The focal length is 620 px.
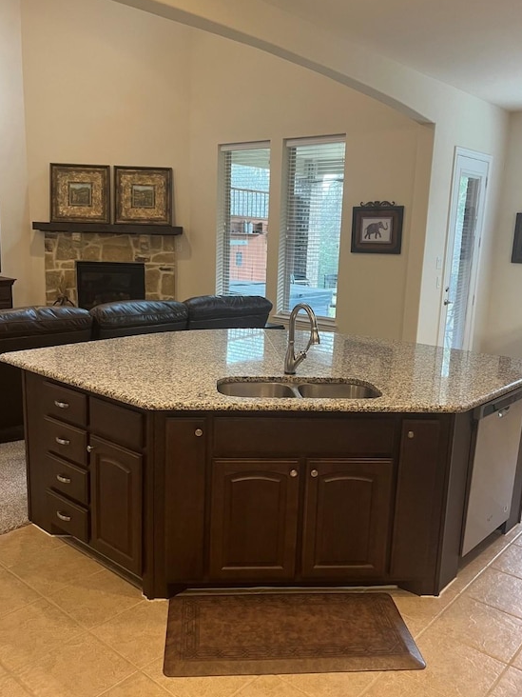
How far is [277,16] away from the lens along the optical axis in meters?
3.73

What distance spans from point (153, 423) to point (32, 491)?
1.10 meters

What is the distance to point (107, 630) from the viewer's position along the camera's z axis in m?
2.33

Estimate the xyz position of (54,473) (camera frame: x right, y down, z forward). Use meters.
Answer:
(-0.96, 0.58, 2.87)

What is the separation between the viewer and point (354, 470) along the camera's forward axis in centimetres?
249

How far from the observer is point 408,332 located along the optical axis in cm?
578

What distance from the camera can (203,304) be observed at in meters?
4.70

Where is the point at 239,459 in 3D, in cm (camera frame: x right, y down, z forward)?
(-9, 43, 241)

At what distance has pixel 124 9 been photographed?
7.28 meters

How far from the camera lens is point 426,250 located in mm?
5592

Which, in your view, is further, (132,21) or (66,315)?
(132,21)

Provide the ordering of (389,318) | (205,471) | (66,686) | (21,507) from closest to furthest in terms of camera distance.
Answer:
(66,686), (205,471), (21,507), (389,318)

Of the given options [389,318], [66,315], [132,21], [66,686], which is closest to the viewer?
[66,686]

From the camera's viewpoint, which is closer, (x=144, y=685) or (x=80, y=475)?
(x=144, y=685)

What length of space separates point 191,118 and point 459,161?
132 inches

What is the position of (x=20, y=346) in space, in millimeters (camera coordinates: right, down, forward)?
(-1514, -15, 3876)

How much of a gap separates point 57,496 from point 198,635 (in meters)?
0.99

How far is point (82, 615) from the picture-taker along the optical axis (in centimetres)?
242

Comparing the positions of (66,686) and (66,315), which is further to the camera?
(66,315)

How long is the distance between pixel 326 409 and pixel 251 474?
0.40 meters

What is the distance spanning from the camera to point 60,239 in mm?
7416

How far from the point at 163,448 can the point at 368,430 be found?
81cm

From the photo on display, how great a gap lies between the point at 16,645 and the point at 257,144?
5.69 meters
